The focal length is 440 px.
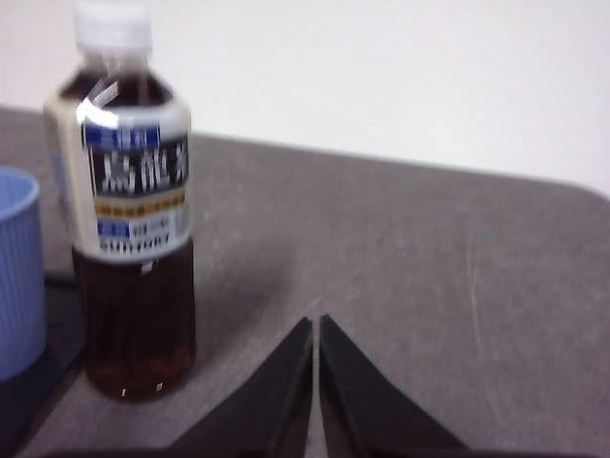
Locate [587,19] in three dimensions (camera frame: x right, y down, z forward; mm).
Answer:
(375, -279, 573)

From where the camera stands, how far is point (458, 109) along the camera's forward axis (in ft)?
2.129

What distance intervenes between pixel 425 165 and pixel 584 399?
0.457 m

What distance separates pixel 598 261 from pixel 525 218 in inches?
4.07

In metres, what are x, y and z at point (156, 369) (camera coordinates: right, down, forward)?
(-0.084, 0.080, 0.252)

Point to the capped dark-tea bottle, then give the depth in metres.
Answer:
(131, 203), 0.197 metres

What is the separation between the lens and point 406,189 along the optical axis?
1.981 feet

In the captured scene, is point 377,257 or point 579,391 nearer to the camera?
point 579,391

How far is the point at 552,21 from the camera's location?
22.82 inches

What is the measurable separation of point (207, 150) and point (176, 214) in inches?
17.54

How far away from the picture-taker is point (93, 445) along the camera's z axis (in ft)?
0.759

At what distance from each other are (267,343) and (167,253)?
0.122 m

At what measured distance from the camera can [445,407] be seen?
28.0cm

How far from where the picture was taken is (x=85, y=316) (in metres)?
0.238

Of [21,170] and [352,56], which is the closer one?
[21,170]

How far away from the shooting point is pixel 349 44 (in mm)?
629

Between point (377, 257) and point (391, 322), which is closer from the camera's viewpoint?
point (391, 322)

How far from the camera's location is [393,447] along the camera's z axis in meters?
0.066
